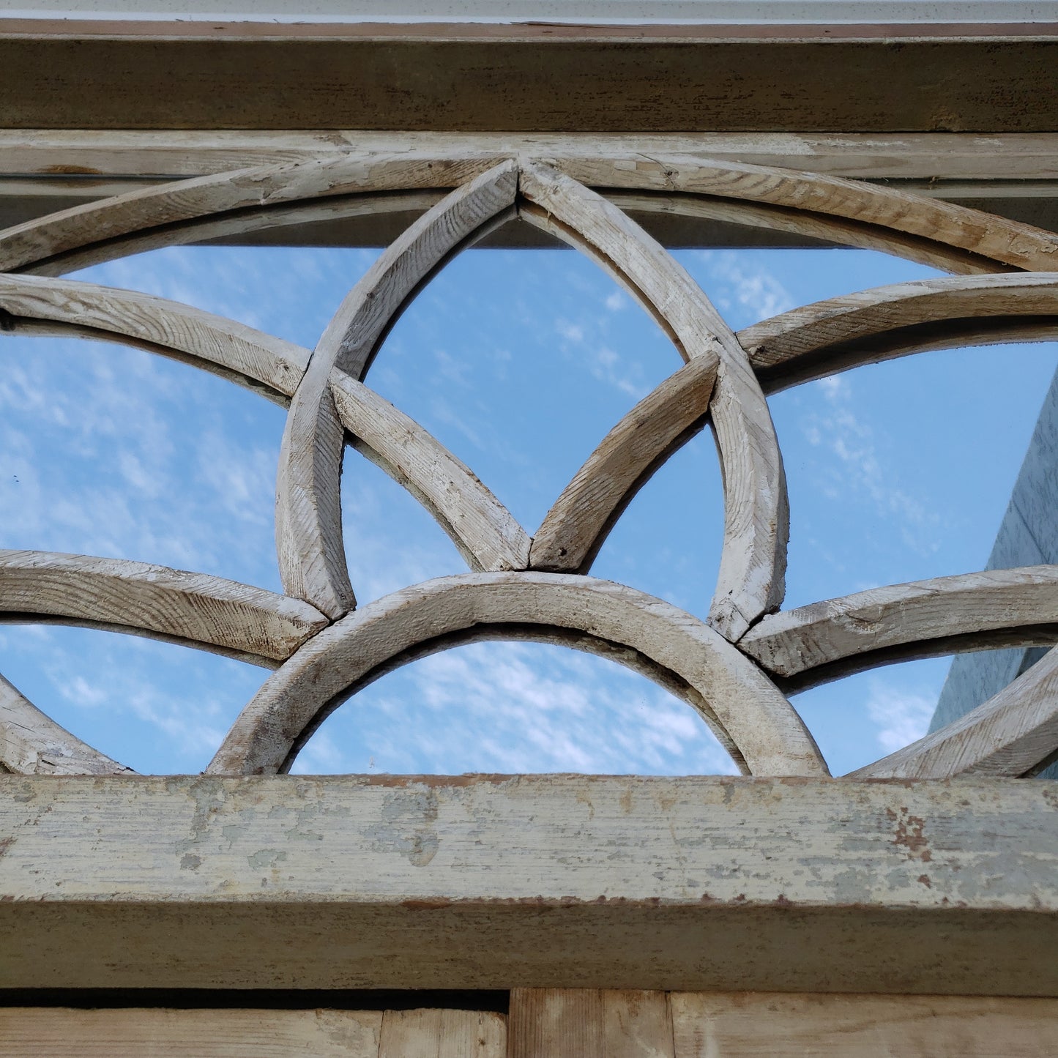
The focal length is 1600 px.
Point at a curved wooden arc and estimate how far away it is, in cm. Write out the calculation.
Position in the image: (512, 606)
Edge pixels: (283, 665), (770, 682)
Size in pixels = √((770 − 283)² + (682 − 665)²) = 487 px
Actual size ≈ 28.0 cm
Distance = focal length × actual size ÷ size in pixels = 1600 × 28.0 ÷ 487 = 92.0 cm
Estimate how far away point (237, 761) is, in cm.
85.6
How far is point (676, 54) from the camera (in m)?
1.353
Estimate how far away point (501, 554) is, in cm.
96.7
